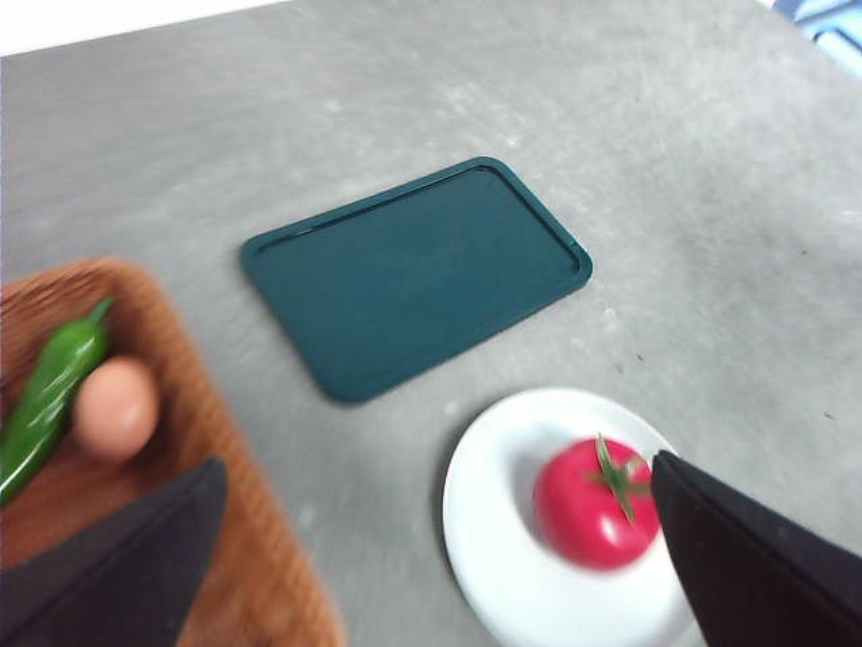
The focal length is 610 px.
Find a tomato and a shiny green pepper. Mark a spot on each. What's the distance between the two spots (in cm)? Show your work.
Tomato: at (594, 508), depth ≈ 35.4 cm
Shiny green pepper: at (76, 347), depth ≈ 36.0 cm
Gap in the image plane ≈ 31.6 cm
Depth gap = 36.0 - 35.4 = 0.6 cm
Total distance = sqrt(gap in the image plane^2 + depth gap^2) = sqrt(31.6^2 + 0.6^2) = 31.6 cm
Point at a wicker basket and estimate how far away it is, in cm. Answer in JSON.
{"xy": [261, 596], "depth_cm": 32.2}
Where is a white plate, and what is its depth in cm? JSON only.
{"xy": [536, 600], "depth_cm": 38.2}
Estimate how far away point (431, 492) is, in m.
0.41
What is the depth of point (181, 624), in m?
0.11
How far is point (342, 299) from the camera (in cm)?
47.2
